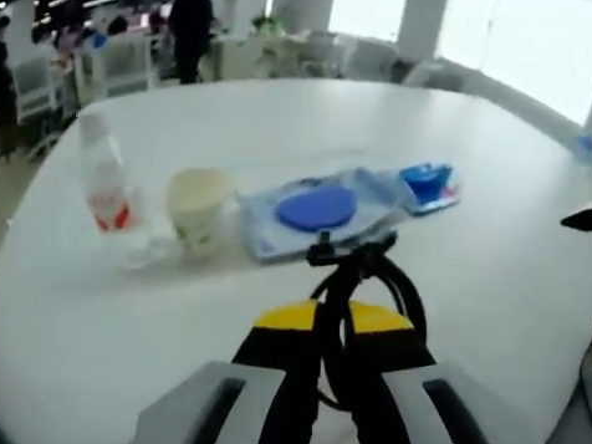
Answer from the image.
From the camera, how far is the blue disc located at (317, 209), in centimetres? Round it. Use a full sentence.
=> The blue disc located at (317, 209) sits 34 centimetres from the camera.
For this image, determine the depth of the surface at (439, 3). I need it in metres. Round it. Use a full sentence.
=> The depth of the surface at (439, 3) is 1.74 metres.
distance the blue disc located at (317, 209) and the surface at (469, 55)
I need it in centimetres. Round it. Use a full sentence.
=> Taking depth into account, the blue disc located at (317, 209) and the surface at (469, 55) are 265 centimetres apart.
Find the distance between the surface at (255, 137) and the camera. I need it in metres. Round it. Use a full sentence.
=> The surface at (255, 137) is at a depth of 0.51 metres.
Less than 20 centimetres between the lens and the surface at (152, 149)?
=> No.
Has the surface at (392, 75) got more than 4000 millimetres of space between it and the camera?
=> No.
